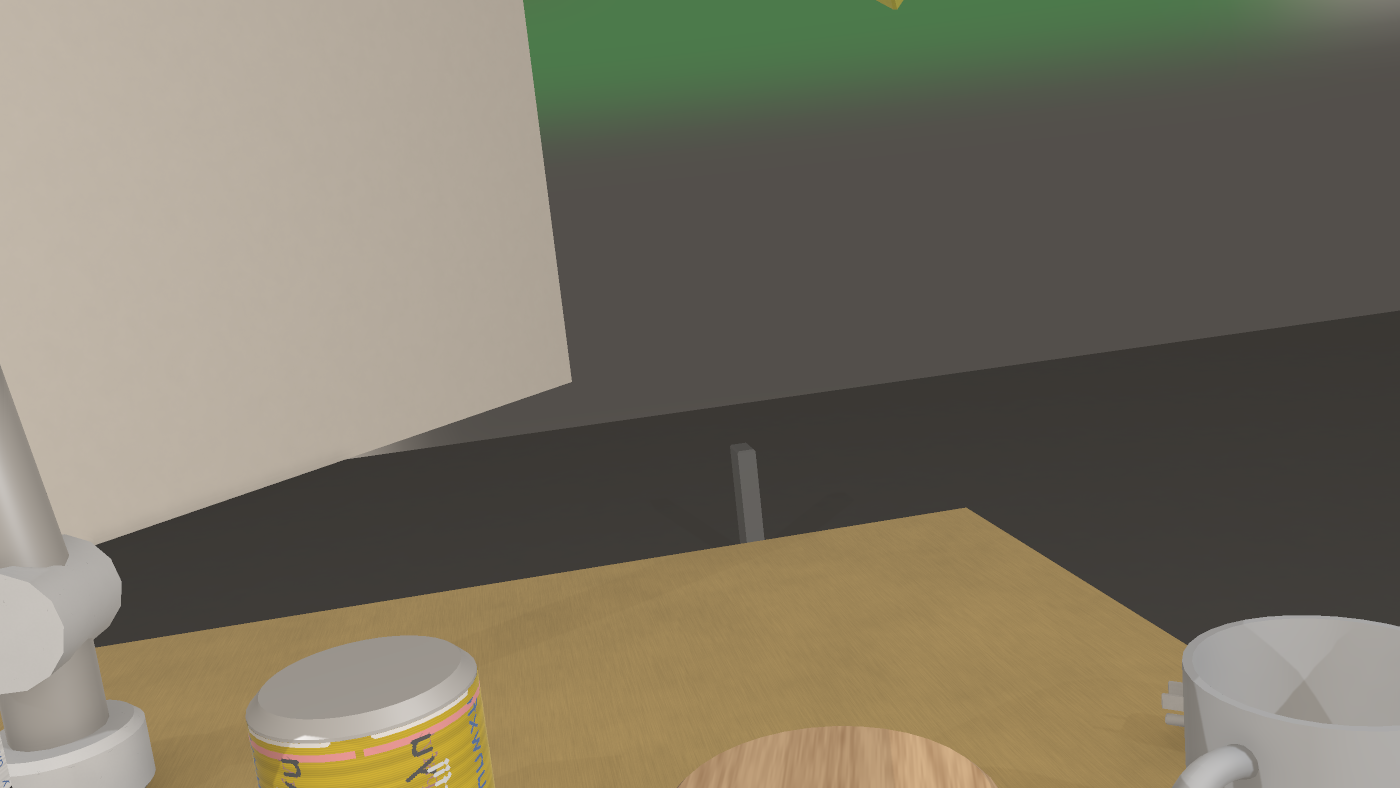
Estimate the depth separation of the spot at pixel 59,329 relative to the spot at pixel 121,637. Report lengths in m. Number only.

0.785

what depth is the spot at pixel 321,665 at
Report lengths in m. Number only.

0.358

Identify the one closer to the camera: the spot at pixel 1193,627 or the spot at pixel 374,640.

spot at pixel 374,640

